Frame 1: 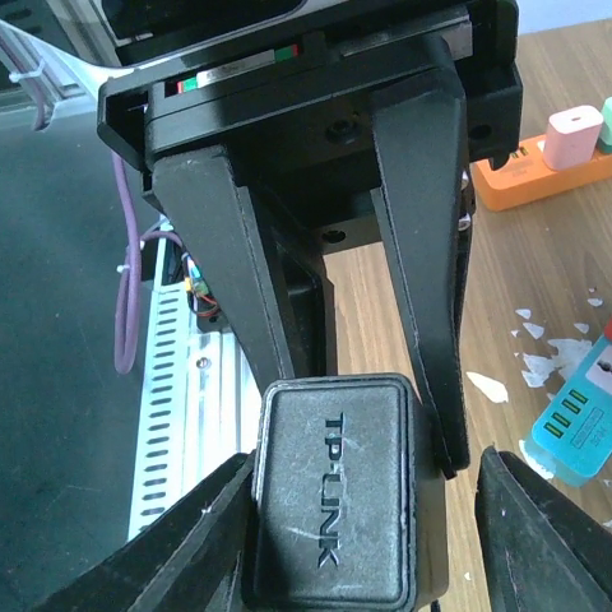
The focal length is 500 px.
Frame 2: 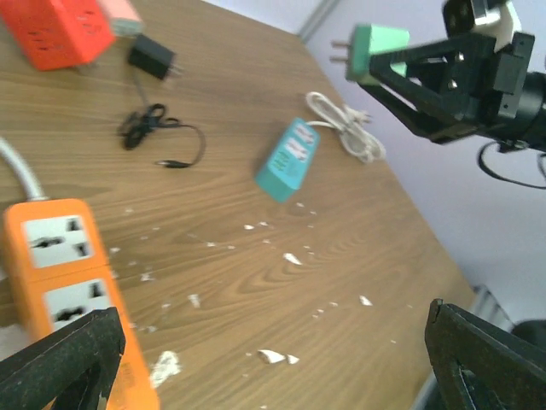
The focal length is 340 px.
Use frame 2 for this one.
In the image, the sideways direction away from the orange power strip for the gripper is right.
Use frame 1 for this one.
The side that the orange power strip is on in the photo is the right.
